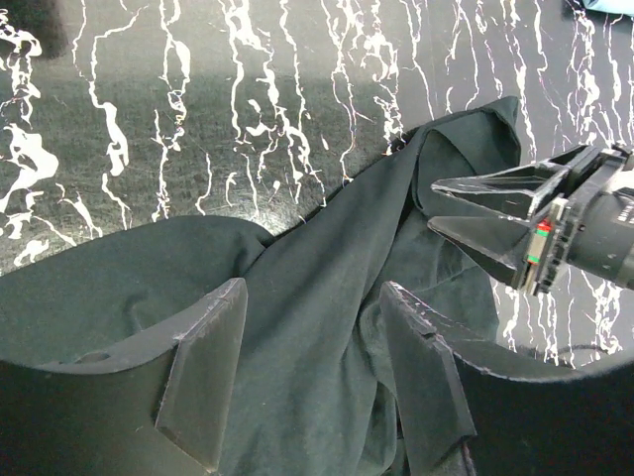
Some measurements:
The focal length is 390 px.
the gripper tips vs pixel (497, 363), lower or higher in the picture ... higher
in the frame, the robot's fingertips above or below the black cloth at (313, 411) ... above
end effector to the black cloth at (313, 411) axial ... 15 millimeters
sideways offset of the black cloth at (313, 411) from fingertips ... left by 2 millimeters
